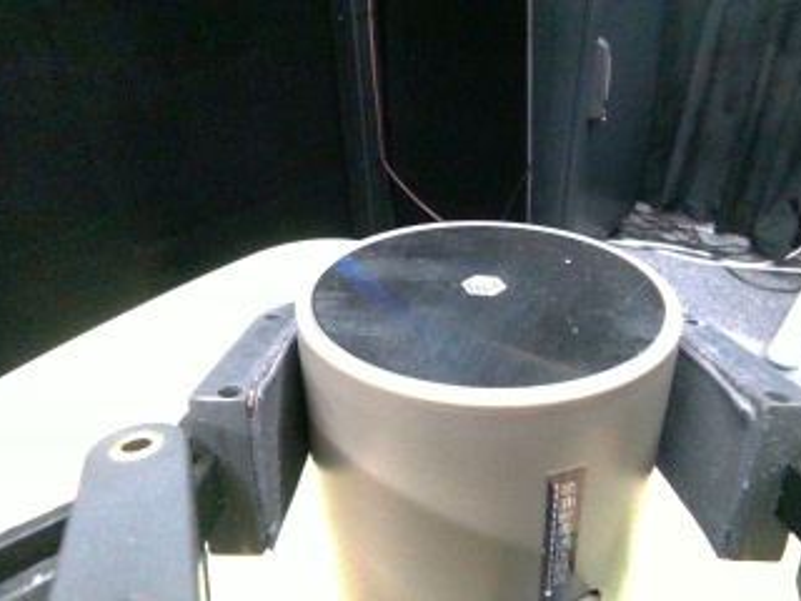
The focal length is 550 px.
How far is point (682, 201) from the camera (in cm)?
195.1
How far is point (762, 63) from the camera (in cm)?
158.9
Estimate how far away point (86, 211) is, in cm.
109.7
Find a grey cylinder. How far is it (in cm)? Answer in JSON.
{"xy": [486, 414], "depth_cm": 6.5}
